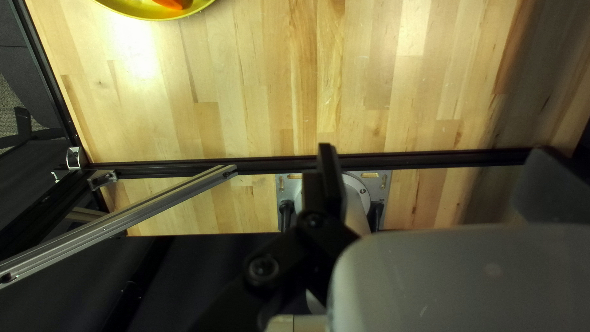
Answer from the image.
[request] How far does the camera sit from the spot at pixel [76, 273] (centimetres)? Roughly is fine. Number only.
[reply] 76
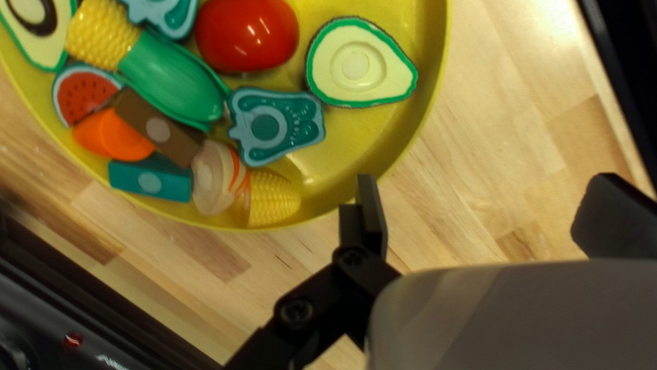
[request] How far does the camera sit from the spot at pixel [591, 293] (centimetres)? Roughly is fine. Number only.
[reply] 7
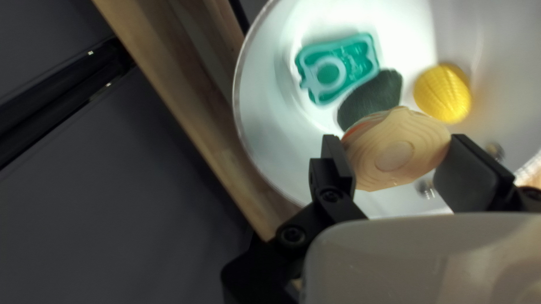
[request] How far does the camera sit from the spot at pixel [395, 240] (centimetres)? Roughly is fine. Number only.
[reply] 7
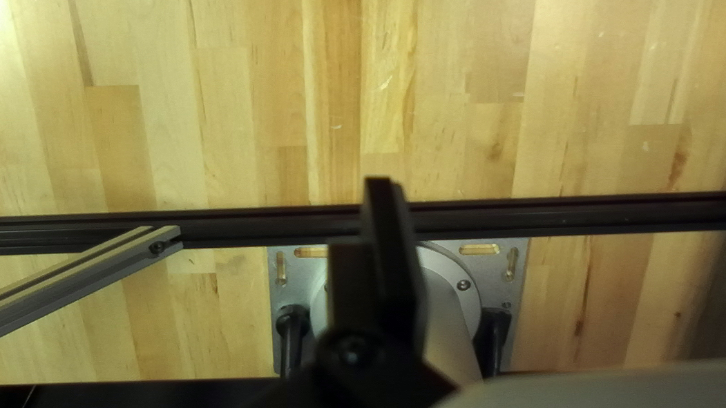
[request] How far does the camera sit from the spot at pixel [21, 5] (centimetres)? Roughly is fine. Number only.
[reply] 43
